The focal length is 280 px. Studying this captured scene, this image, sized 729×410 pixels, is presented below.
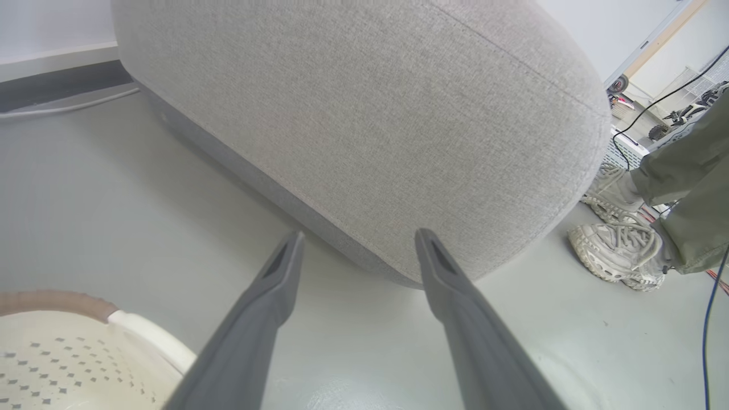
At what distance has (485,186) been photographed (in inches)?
8.50

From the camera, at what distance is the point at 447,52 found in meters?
0.191

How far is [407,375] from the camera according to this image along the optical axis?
35.9cm

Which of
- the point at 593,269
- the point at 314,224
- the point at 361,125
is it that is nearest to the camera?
the point at 361,125

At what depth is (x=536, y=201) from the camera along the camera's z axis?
0.715ft

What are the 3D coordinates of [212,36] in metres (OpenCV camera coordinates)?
(-0.140, -0.165, 0.243)

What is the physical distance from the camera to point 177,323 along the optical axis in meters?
0.287

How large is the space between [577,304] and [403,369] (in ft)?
1.417

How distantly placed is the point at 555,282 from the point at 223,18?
70.2cm

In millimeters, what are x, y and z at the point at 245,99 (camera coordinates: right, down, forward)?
(-116, -114, 262)

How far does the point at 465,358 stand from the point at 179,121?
398mm

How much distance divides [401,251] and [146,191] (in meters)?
0.348

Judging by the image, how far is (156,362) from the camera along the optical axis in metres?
0.143

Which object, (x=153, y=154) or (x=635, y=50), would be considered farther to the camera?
(x=635, y=50)

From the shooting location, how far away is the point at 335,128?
238 mm

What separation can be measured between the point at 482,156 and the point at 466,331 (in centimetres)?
16.9

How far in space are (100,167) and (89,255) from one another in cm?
13.9

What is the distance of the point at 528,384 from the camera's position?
5.3 centimetres

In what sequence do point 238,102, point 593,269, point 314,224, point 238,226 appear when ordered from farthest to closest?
1. point 593,269
2. point 238,226
3. point 314,224
4. point 238,102

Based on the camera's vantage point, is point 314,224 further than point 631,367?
No

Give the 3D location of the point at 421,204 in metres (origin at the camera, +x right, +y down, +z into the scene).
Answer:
(0.049, -0.012, 0.241)

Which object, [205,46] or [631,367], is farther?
[631,367]

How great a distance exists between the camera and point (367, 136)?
0.756 ft
